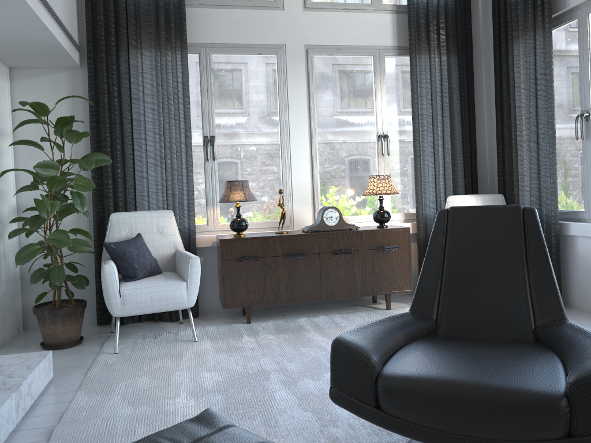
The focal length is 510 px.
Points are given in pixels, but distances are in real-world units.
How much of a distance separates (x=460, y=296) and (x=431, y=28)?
289cm

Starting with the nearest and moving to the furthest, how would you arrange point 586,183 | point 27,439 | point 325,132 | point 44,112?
point 27,439 < point 44,112 < point 586,183 < point 325,132

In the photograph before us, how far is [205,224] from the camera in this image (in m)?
3.96

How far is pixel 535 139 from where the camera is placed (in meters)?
3.71

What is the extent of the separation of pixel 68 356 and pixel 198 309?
1101 mm

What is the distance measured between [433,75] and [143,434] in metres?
3.39

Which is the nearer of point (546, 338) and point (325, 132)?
point (546, 338)

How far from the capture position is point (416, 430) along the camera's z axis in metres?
1.46

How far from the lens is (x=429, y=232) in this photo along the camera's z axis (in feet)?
13.8

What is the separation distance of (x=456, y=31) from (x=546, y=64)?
929 mm

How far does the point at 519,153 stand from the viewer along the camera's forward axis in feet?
13.0

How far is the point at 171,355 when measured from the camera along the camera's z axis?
295 cm

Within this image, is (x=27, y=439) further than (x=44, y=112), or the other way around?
(x=44, y=112)

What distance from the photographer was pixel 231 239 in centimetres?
350

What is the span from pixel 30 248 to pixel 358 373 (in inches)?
89.3

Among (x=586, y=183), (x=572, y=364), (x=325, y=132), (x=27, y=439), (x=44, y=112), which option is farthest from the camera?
(x=325, y=132)

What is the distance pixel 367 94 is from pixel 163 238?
2020mm

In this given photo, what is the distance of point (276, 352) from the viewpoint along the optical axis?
289 cm

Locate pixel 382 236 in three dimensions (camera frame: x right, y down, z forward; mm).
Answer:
(634, 261, 3731)

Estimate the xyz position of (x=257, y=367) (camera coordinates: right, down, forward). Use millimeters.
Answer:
(-195, 862, 2641)

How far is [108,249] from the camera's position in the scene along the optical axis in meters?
3.21

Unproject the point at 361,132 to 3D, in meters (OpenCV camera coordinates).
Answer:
(0.54, -0.57, 4.23)

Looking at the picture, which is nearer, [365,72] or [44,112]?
[44,112]
